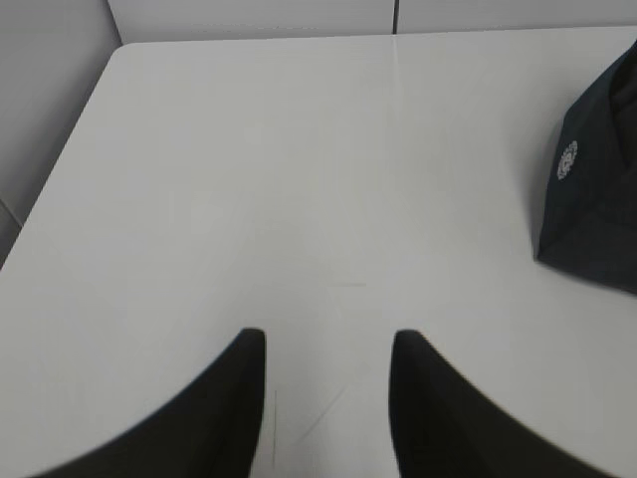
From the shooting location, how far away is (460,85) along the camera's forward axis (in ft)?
1.95

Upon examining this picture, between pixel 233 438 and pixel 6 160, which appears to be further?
pixel 6 160

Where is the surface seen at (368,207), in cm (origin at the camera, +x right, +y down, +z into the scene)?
(4.8, -1.5, 46.7)

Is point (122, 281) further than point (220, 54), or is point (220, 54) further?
point (220, 54)

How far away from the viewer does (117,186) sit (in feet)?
1.63

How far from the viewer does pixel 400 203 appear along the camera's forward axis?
47.0cm

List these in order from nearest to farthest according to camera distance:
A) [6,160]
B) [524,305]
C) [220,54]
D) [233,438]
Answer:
[233,438], [524,305], [6,160], [220,54]

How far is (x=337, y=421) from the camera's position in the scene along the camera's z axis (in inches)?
13.28

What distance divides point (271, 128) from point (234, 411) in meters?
0.49

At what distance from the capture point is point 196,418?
0.251 feet

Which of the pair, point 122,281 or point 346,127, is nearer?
point 122,281

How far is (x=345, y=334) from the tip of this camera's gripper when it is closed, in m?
0.27

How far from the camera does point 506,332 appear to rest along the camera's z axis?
378 mm

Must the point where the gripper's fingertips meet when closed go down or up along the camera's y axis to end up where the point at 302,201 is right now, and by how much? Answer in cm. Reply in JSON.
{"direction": "up", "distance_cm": 5.6}

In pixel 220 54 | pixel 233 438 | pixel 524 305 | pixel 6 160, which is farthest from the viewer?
pixel 220 54

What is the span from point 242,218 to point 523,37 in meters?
0.47

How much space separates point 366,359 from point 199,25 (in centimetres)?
54.9

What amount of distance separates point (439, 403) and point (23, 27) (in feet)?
2.06

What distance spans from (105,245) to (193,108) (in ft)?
0.69

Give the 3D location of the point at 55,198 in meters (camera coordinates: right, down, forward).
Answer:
(-0.260, -0.024, 0.489)

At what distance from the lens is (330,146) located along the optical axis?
0.53 meters

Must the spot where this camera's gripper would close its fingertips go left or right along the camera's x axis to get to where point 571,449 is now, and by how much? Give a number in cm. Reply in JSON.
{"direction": "right", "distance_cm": 16.2}

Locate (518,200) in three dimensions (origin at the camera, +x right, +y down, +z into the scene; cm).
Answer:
(18.9, -2.1, 46.7)

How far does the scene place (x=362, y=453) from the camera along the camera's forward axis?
1.061 feet

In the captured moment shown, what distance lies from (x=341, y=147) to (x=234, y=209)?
137 mm

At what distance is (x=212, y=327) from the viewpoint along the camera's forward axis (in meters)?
0.39

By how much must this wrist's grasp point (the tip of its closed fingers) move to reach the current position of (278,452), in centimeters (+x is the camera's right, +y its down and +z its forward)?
(-2.9, 11.6, 20.6)
